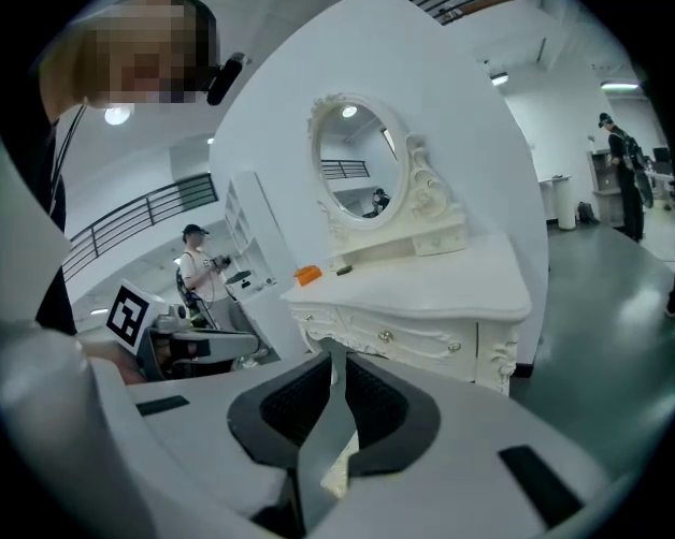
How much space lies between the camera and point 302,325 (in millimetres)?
811

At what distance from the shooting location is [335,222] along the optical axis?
0.901 m

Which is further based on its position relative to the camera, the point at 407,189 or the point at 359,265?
the point at 359,265

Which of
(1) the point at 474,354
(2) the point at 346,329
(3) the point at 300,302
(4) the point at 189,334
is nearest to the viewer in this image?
(4) the point at 189,334

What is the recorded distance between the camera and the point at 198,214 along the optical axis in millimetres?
2701

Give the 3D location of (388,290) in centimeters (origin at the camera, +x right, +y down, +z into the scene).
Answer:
(13.3, 5.4, 41.0)

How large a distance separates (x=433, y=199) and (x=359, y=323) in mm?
498

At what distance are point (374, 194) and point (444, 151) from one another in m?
0.359

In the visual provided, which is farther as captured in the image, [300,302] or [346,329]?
[300,302]

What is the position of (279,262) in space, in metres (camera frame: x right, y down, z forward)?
(-0.542, -0.066, 1.482)

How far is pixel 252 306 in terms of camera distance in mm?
1285

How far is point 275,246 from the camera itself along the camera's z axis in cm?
146.9

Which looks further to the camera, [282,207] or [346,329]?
[282,207]

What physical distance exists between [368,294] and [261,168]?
4.855 feet

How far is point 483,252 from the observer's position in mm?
347

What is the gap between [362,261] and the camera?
764 mm

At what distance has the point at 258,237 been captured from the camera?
4.561 feet

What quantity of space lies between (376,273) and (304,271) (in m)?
0.470

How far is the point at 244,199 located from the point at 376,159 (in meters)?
1.247

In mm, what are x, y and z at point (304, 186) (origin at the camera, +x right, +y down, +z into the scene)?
(-210, -536, 969)

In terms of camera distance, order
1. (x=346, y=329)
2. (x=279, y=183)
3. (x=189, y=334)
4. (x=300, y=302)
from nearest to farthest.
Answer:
1. (x=189, y=334)
2. (x=346, y=329)
3. (x=300, y=302)
4. (x=279, y=183)

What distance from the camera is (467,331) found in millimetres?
229

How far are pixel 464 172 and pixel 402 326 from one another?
533mm
